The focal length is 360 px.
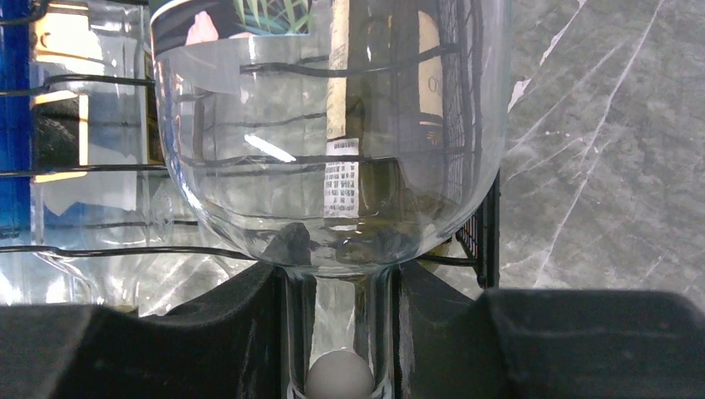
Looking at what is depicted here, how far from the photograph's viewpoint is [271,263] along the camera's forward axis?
107mm

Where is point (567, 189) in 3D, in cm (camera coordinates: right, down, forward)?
(14.3, -0.6, 24.6)

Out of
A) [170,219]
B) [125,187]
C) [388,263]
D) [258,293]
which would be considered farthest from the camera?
[170,219]

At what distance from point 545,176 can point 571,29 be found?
10.0 centimetres

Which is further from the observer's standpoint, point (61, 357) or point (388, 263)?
point (388, 263)

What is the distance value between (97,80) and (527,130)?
275 mm

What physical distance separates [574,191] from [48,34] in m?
0.34

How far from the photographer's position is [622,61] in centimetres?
23.7

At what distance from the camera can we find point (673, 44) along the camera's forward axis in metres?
0.23

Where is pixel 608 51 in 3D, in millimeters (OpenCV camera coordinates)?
(166, -98, 238)

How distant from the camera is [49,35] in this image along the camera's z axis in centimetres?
20.9

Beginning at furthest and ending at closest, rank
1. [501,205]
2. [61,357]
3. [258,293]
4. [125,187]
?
[501,205] > [125,187] > [258,293] > [61,357]

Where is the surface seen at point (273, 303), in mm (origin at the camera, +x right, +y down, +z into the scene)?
(-22, 27, 93)

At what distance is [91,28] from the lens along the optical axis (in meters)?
0.21

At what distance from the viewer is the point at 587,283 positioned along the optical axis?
247mm

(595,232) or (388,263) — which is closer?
(388,263)

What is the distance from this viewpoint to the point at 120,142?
8.59 inches

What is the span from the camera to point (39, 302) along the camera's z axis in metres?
0.25

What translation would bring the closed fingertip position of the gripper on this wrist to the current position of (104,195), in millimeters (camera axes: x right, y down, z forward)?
(-154, -20, 75)

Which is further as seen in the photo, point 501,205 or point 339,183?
point 501,205

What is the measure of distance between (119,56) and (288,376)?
217 millimetres

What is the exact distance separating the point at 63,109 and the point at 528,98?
11.52 inches

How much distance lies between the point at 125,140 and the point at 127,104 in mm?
22

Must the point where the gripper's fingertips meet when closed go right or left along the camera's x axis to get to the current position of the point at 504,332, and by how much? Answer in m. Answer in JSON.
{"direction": "right", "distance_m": 0.019}

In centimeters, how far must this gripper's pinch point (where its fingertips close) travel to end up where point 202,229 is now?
18.4

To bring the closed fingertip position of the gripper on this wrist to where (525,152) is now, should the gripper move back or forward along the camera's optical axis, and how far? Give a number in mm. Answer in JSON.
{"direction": "forward", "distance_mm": 100}

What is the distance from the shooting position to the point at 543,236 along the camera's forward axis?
25.0 cm
